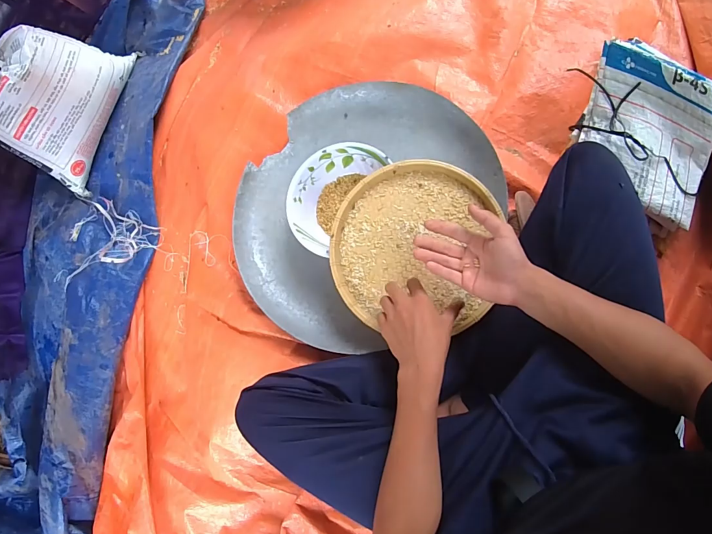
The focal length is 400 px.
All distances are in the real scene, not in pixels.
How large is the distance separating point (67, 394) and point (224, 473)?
400mm

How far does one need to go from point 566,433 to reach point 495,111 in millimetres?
552

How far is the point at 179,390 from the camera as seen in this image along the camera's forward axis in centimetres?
79.8

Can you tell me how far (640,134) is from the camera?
0.474 m

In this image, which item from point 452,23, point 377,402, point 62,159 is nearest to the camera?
point 377,402

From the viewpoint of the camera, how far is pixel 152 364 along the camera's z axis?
2.684 ft

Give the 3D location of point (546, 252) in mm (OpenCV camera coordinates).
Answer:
(245, -18, 472)

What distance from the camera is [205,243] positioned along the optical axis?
2.582 ft

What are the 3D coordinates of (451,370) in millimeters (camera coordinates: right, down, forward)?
(146, 156, 582)

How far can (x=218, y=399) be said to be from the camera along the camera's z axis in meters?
0.708

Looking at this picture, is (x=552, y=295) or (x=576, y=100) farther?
(x=576, y=100)

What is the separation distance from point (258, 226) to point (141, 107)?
499mm

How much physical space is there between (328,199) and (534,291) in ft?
1.348

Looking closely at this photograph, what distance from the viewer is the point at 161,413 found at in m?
0.804

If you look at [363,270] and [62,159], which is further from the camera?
[62,159]

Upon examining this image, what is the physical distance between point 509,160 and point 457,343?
0.326m

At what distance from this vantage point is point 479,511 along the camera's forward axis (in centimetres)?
36.6

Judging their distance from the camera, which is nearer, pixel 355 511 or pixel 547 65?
pixel 355 511

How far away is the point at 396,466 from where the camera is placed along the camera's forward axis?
0.426m

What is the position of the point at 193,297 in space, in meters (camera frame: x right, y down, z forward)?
(-0.332, 0.064, 0.768)

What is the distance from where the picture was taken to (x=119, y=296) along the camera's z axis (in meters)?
0.804

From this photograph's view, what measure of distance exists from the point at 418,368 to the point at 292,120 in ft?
1.757

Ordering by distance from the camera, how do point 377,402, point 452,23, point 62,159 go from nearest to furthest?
point 377,402 → point 452,23 → point 62,159
